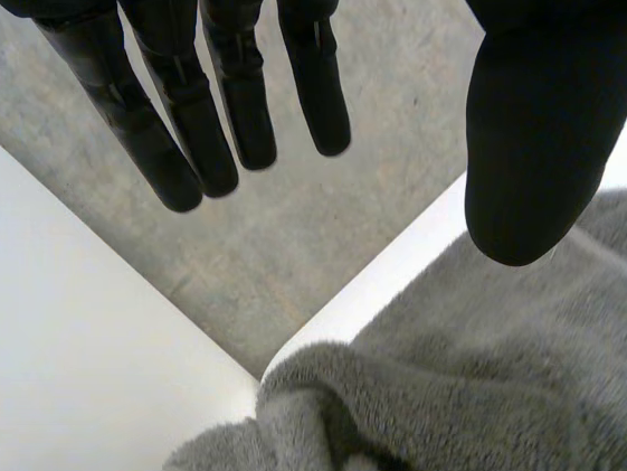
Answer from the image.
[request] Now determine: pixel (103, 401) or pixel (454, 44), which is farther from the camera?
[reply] pixel (454, 44)
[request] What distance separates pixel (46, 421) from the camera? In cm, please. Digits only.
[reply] 25.8
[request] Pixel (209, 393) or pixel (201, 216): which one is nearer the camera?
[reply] pixel (209, 393)
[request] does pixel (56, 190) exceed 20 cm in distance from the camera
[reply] Yes.
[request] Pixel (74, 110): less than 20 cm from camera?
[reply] No.
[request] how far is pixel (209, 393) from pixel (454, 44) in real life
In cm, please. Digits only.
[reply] 45.6
